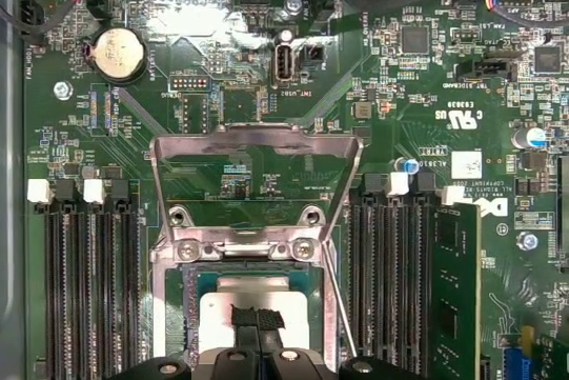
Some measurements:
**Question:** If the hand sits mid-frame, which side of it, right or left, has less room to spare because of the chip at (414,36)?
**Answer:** Right

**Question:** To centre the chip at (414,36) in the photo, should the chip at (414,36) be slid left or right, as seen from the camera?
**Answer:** Left

